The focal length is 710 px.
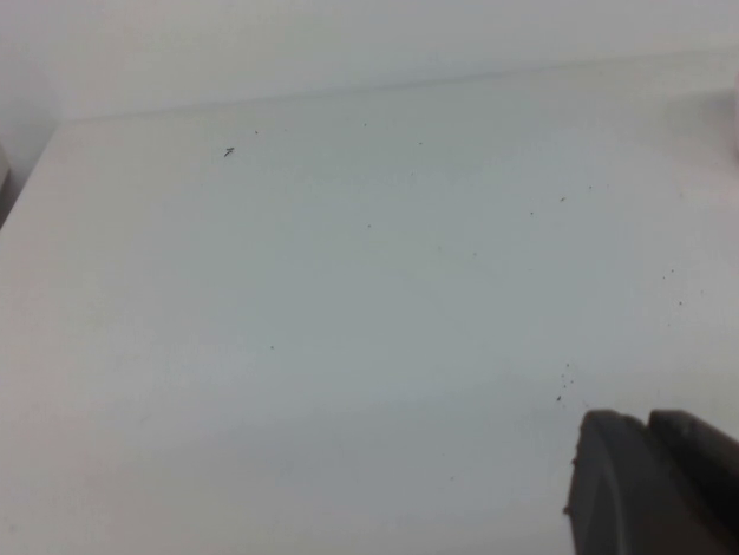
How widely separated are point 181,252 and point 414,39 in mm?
264

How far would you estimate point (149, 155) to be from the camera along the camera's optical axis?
528 millimetres

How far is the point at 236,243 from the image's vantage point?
43.2 cm

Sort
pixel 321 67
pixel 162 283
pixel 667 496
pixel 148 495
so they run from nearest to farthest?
pixel 667 496 < pixel 148 495 < pixel 162 283 < pixel 321 67

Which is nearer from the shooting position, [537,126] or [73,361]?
[73,361]

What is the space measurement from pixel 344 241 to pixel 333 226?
0.75 inches

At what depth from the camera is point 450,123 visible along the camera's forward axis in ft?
1.767

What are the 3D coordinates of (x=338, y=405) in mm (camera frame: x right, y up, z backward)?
(-14, -59, -325)

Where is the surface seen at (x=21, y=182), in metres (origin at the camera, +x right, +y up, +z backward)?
(-0.292, 0.080, -0.607)

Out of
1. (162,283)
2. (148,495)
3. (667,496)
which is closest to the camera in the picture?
(667,496)

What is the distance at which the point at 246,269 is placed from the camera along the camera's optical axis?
0.411 m

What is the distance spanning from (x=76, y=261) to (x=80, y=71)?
20.5cm

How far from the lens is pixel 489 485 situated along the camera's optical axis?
287mm

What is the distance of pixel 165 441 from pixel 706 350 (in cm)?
25.2

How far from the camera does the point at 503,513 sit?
0.276 metres

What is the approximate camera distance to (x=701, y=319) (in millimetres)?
356

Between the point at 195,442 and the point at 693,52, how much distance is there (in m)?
0.511

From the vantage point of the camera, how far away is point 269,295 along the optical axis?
0.391 m

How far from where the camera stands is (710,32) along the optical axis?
58.1 centimetres

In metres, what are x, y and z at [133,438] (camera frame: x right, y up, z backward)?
(-0.104, -0.072, -0.317)

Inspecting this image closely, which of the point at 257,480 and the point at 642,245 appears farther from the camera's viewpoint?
the point at 642,245

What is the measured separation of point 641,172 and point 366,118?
20.5 centimetres

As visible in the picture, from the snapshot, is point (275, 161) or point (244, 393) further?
point (275, 161)
